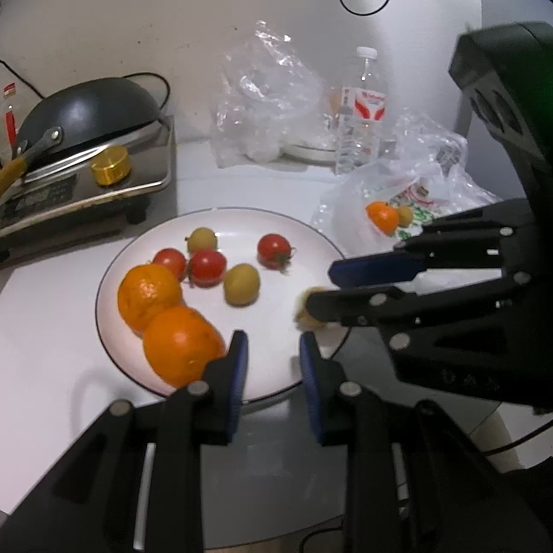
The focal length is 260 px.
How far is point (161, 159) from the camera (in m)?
0.229
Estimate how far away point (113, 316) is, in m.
0.143
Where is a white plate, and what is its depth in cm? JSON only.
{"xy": [267, 321], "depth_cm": 17.3}
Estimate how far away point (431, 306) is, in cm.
8.2
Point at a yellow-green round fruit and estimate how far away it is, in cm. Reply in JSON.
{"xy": [241, 281], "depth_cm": 17.1}
